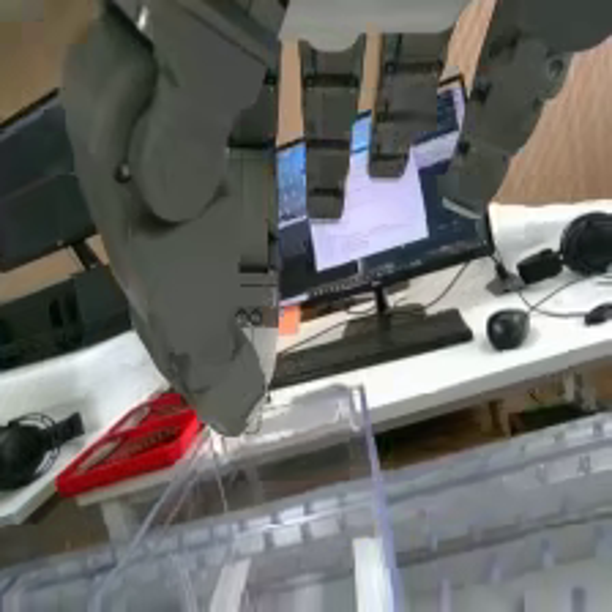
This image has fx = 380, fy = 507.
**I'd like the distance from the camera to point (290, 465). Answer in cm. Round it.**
About 25 centimeters from the camera.

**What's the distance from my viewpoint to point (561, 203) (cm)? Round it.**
Looks like 232 centimeters.

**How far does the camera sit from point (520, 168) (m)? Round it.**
Estimated at 2.29 meters.

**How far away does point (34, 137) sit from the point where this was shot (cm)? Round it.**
Roughly 108 centimeters from the viewpoint.

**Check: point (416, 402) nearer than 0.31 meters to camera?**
No.

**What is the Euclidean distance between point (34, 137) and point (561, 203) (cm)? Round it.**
approx 268 centimeters

